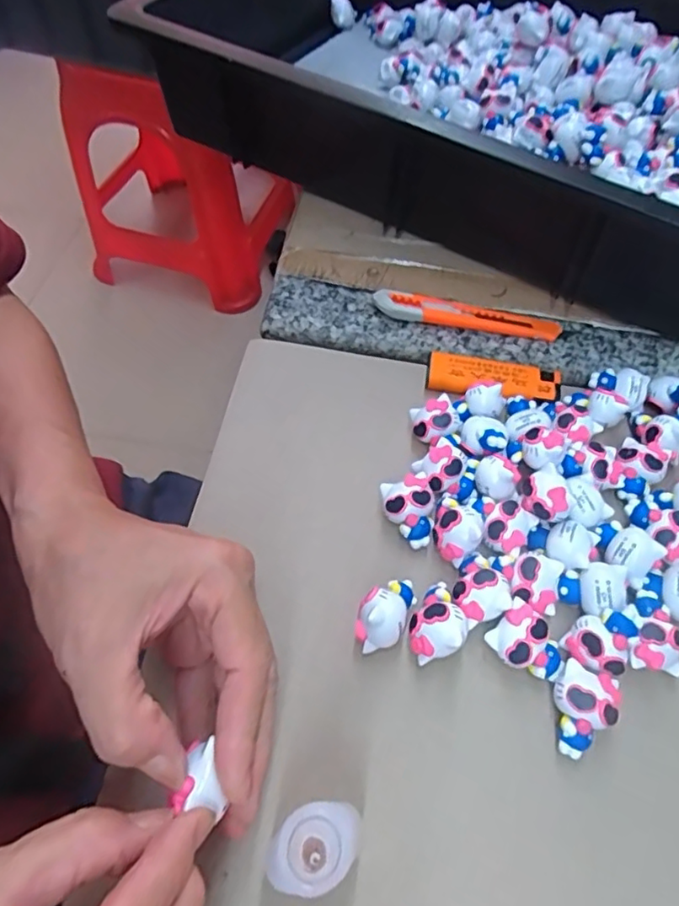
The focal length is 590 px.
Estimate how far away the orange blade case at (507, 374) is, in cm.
35.5
